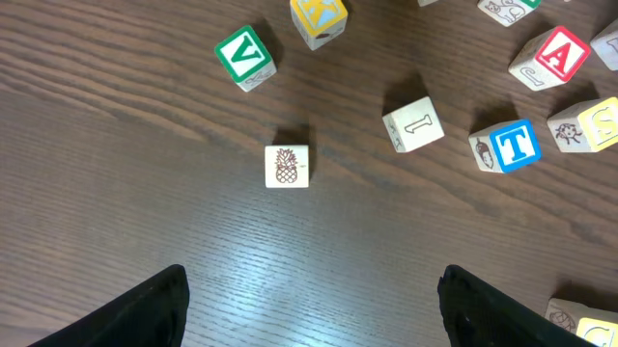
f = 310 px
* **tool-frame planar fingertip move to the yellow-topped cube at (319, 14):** Right 0.006 m, then up 0.076 m
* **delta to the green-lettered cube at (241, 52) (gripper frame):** Left 0.047 m, then up 0.053 m, then forward 0.157 m
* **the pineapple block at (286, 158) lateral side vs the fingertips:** Left
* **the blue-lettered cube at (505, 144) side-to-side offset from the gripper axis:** Right 0.136 m
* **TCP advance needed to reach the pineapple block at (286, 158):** 0.129 m
